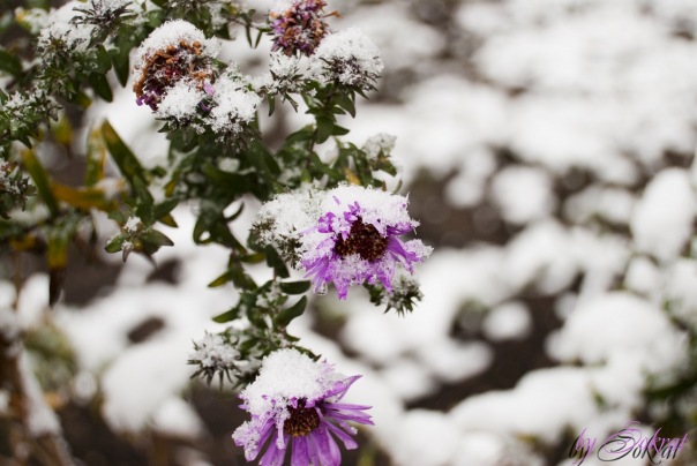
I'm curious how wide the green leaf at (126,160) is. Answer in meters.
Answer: About 0.006 meters across.
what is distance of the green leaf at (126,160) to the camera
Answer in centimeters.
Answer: About 30.0 centimeters from the camera.
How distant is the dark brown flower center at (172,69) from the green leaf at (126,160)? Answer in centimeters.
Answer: Estimated: 8.1 centimeters.
